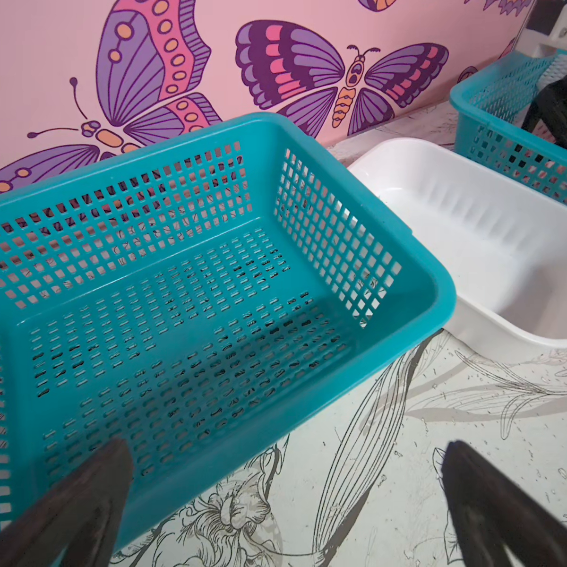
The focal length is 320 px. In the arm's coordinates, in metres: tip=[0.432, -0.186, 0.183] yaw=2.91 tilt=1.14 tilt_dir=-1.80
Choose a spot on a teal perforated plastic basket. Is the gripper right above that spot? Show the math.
Teal perforated plastic basket: pixel (163, 300)
Spot straight below the gripper: (288, 509)
Gap right in the image ≈ -0.126 m
Gap up in the image ≈ 0.163 m
Image right, in the arm's axes = (cos(yaw), sin(yaw)) = (cos(2.91), sin(2.91)) = (-0.973, 0.230)
Image up, in the arm's axes = (-sin(yaw), cos(yaw)) = (-0.230, -0.973)
Move = gap right × image right + gap up × image up = -0.126 × (-0.973, 0.230) + 0.163 × (-0.230, -0.973) = (0.085, -0.188) m
Target = tip + move = (0.432, -0.186) + (0.085, -0.188) = (0.517, -0.374) m
Distance to move = √(0.085² + (-0.188)²) = 0.206 m
Lined up (within 0.02 m)? 0.206 ≥ 0.02, so no
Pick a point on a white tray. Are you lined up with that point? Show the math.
White tray: pixel (531, 261)
Spot straight below the gripper: (288, 509)
Gap right in the image ≈ 0.264 m
Gap up in the image ≈ 0.207 m
Image right, in the arm's axes = (cos(yaw), sin(yaw)) = (cos(2.91), sin(2.91)) = (-0.973, 0.230)
Image up, in the arm's axes = (-sin(yaw), cos(yaw)) = (-0.230, -0.973)
Move = gap right × image right + gap up × image up = 0.264 × (-0.973, 0.230) + 0.207 × (-0.230, -0.973) = (-0.304, -0.141) m
Target = tip + move = (0.432, -0.186) + (-0.304, -0.141) = (0.128, -0.327) m
Distance to move = √((-0.304)² + (-0.141)²) = 0.335 m
Lined up (within 0.02 m)? 0.335 ≥ 0.02, so no
